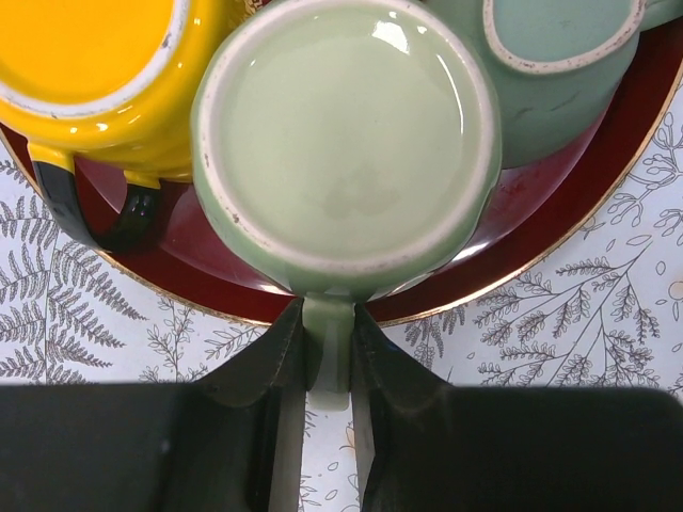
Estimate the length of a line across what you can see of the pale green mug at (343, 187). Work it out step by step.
Real size ~ 7.4 cm
Edge pixels: (202, 85), (446, 262)
Size in pixels = sqrt((446 - 202)**2 + (262 - 85)**2) = 301 px
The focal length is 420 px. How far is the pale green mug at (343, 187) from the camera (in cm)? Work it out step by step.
Distance = focal length * real size / size in pixels = 420 * 7.4 / 301 = 10.3 cm
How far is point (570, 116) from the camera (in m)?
0.148
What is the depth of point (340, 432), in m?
0.209
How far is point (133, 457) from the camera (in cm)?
3.0
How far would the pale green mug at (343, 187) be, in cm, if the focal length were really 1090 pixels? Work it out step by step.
Distance = focal length * real size / size in pixels = 1090 * 7.4 / 301 = 26.8 cm
